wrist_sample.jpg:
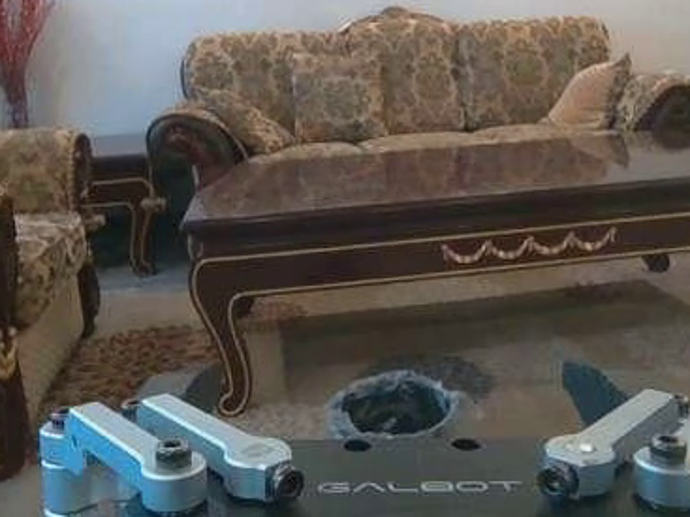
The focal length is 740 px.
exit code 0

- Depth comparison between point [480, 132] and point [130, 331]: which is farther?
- point [480, 132]
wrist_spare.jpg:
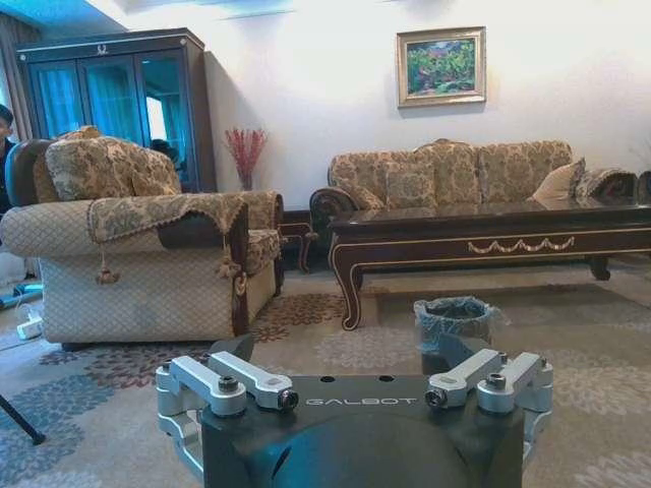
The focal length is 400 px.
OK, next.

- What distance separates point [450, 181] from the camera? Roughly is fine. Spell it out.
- eleven feet
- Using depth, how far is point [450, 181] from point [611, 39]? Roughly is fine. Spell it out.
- six feet
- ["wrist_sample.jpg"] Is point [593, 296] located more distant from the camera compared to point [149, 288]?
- nope
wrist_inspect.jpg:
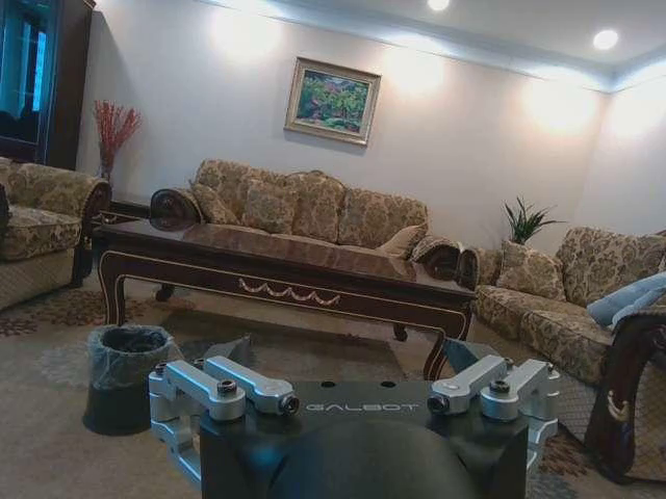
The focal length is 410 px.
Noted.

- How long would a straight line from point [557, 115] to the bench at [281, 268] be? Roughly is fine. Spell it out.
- eleven feet
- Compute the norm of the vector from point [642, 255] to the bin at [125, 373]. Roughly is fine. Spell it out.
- nine feet
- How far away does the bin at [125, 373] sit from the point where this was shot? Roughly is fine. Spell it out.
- four feet
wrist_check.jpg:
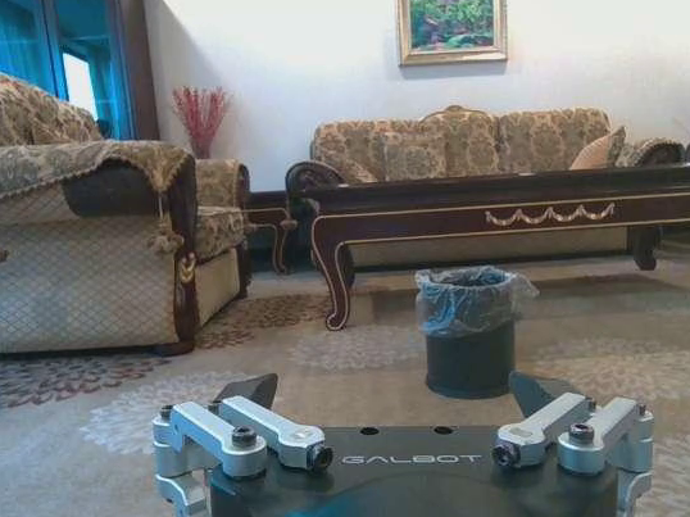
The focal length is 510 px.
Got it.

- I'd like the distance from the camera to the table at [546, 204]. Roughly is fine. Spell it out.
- six feet
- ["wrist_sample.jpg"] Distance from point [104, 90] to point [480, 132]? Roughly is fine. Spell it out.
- six feet
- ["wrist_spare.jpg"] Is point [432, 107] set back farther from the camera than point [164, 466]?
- yep
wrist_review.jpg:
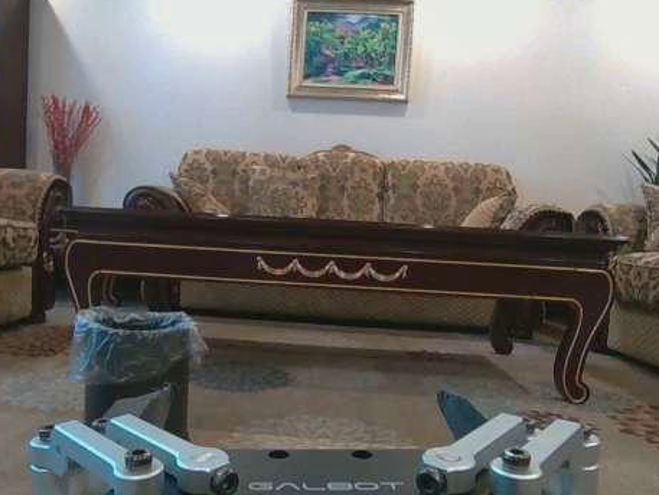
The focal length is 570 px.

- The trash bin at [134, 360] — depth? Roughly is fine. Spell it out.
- four feet
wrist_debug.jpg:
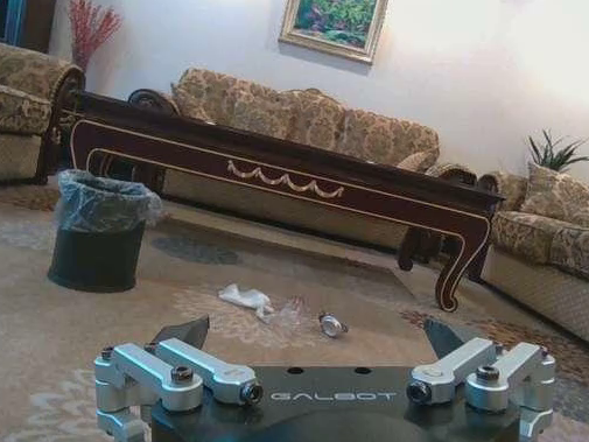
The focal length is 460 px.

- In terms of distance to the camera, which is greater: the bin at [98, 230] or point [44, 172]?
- point [44, 172]
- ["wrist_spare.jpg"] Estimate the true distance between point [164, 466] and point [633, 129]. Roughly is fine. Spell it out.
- fourteen feet
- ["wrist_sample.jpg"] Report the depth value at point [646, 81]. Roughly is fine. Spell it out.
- ten feet
